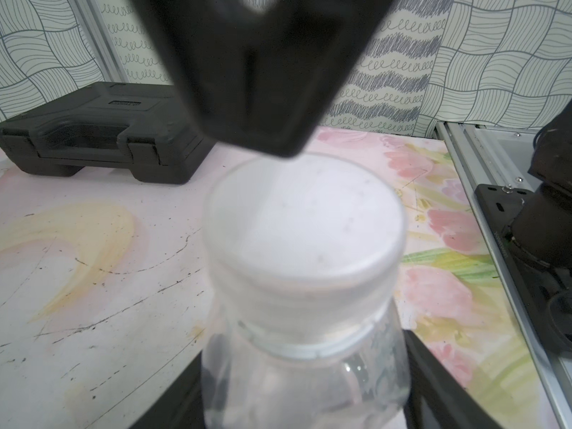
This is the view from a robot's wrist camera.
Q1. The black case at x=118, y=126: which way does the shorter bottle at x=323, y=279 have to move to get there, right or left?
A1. Left.

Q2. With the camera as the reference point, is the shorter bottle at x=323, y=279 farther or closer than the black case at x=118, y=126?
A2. Closer.

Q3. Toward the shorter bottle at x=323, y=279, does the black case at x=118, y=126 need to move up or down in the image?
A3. Down.

